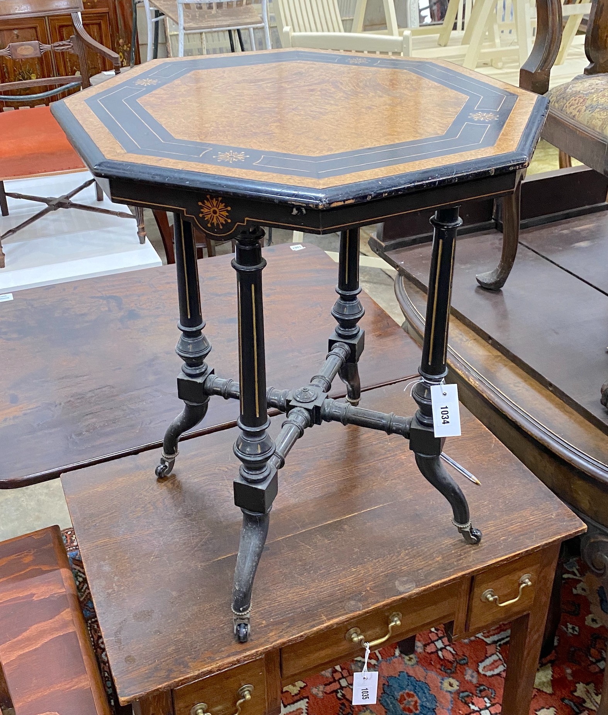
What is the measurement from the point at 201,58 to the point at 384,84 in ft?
1.34

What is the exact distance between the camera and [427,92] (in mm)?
1195

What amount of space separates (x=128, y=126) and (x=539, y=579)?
1072 millimetres

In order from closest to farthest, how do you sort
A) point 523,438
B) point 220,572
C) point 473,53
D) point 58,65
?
point 220,572 → point 523,438 → point 473,53 → point 58,65

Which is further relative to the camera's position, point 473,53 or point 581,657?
point 473,53

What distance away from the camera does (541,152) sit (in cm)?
493

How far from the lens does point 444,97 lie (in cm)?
116

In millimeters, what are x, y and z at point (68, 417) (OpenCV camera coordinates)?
(-510, 131, 1540)

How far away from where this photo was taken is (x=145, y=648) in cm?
109

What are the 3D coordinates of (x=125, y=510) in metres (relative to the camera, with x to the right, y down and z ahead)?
(-0.33, 0.29, 1.33)

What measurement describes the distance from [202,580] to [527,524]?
1.97 ft

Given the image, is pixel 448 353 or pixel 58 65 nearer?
pixel 448 353

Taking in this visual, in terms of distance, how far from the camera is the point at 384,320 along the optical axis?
1.92 meters

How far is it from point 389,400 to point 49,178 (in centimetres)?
294

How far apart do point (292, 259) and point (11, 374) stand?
2.99 ft

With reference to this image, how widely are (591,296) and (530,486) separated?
0.80m

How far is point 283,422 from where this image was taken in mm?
1280

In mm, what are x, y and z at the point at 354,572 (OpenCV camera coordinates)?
(87, 369, 1219)

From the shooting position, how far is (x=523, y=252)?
223 centimetres

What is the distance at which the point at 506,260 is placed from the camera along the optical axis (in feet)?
6.39

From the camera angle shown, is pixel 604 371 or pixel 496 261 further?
pixel 496 261

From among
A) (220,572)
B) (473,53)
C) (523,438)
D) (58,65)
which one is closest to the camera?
(220,572)

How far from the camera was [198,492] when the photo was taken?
139 centimetres
